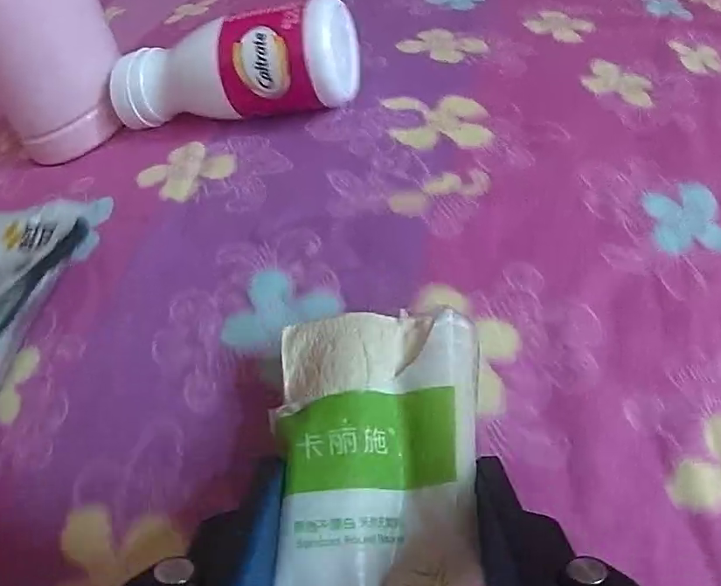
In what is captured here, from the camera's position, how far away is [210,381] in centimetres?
15.4

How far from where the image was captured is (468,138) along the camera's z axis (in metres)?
0.206

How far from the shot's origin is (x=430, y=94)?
22.9 cm

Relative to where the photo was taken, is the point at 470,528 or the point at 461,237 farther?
the point at 461,237

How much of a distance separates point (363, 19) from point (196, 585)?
30.1cm

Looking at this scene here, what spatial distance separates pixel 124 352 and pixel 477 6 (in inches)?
10.68

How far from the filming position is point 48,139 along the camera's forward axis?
22.9 centimetres

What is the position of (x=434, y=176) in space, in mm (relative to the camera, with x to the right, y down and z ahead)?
(27, -43, 195)

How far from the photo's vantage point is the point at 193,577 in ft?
0.239

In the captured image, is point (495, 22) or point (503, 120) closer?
point (503, 120)

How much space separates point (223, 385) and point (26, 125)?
0.185 meters

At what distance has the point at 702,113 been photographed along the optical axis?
0.206m

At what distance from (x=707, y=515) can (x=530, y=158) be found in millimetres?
141

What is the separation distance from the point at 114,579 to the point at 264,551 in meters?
0.065

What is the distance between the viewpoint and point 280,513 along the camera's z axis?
10.6 centimetres

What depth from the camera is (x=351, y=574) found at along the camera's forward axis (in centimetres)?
9.6

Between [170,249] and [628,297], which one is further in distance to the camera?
[170,249]

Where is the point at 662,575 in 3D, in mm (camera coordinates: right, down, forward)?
(73, 68, 102)

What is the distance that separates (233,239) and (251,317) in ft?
0.119

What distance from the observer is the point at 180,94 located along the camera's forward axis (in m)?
0.217

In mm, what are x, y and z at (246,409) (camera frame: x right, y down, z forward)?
(-32, 33, 147)

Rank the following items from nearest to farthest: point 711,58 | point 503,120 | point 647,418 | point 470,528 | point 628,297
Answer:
point 470,528
point 647,418
point 628,297
point 503,120
point 711,58

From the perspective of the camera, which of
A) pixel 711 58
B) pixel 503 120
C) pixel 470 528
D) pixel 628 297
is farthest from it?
pixel 711 58
